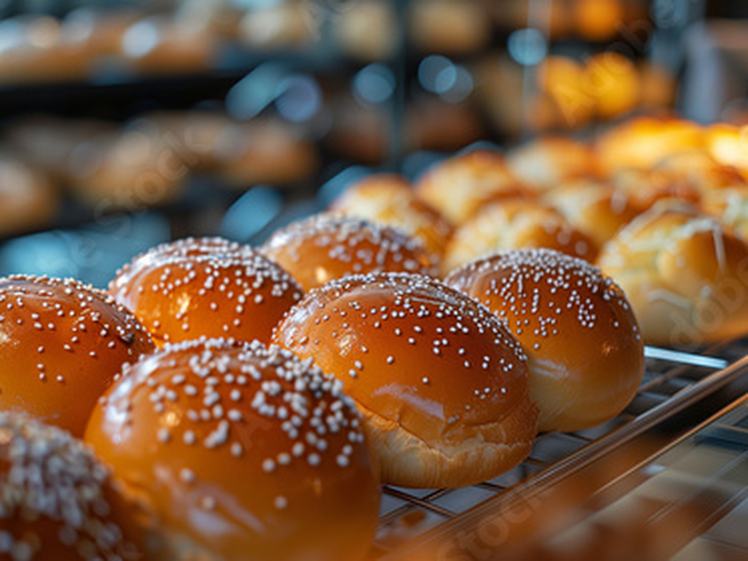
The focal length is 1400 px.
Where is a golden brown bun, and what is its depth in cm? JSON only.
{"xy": [420, 375], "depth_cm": 55.5}
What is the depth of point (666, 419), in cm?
59.9
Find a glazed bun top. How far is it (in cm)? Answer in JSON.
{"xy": [27, 349], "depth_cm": 54.4}
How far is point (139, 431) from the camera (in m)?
0.48
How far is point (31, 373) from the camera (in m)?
0.54
